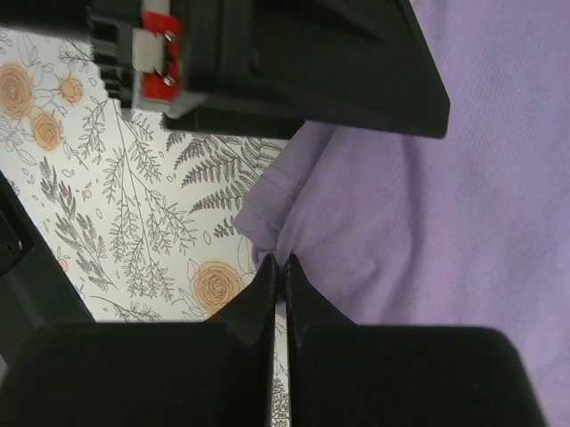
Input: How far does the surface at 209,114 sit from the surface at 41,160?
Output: Roughly 175 millimetres
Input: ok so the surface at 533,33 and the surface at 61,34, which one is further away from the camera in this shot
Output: The surface at 533,33
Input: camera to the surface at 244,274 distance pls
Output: Roughly 226 millimetres
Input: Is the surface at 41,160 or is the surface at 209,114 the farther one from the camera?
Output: The surface at 41,160
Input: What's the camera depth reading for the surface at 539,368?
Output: Roughly 172 millimetres
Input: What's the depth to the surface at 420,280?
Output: Roughly 169 millimetres
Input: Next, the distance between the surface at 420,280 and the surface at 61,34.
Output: Roughly 170 millimetres
